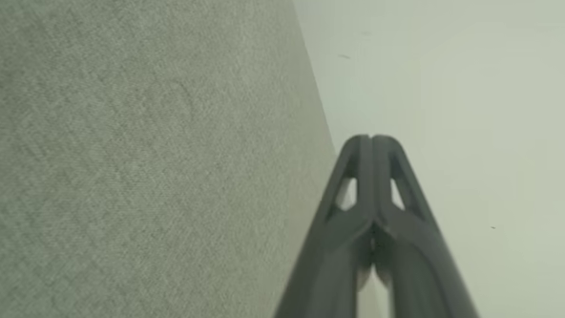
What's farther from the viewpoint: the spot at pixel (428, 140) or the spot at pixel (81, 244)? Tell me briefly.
The spot at pixel (428, 140) is further.
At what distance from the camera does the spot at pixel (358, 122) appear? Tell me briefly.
It's roughly 0.693 m from the lens.
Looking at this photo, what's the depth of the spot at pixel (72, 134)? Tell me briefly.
Depth: 0.172 m.
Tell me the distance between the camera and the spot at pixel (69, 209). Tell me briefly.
The spot at pixel (69, 209) sits about 0.170 m away.
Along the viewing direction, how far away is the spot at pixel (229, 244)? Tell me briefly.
It's 0.262 m away.
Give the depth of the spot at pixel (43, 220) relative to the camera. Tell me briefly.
It's roughly 0.162 m from the lens.
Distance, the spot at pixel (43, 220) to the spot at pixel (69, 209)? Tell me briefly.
Just about 0.010 m.
